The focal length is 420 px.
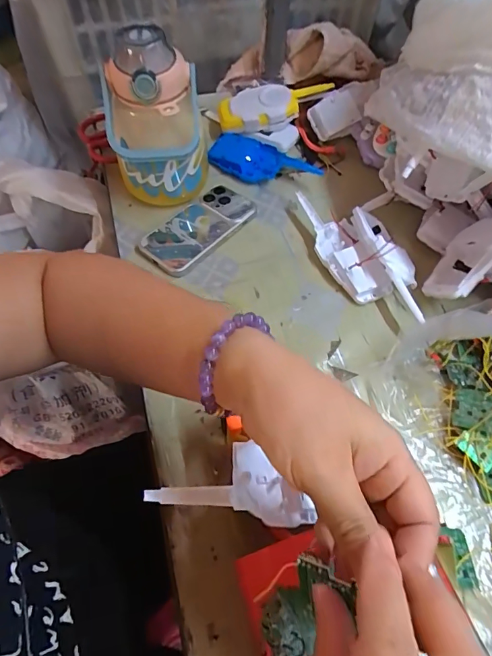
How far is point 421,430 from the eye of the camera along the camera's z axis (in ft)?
1.273

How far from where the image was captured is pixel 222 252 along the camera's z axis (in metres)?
0.502

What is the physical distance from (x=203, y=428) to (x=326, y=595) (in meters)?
0.220

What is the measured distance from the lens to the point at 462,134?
37.4cm

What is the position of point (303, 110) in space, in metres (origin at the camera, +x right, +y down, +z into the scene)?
(0.082, -0.312, 0.597)

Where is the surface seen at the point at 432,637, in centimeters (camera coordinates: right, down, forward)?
(6.2, 10.4, 13.9)

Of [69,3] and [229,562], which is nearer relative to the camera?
[229,562]

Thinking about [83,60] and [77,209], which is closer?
[77,209]

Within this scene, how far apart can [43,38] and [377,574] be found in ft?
3.158

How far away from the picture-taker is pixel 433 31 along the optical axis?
404 mm

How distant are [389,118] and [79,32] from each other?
60.4cm

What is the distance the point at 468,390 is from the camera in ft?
1.296

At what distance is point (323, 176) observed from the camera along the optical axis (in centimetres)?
56.5

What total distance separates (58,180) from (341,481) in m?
0.606

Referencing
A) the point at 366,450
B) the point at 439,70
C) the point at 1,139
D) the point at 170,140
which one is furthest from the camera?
the point at 1,139

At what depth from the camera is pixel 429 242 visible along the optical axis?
19.28 inches

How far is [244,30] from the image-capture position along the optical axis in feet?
2.489

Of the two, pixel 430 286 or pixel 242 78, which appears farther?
pixel 242 78

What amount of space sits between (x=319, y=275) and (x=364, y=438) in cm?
31.9

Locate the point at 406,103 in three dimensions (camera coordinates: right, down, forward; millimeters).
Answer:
(164, -229, 424)

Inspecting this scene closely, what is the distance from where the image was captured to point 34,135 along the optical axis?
866 mm

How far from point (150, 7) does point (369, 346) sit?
0.681m

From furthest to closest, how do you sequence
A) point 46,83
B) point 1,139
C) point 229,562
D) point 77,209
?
point 46,83
point 1,139
point 77,209
point 229,562
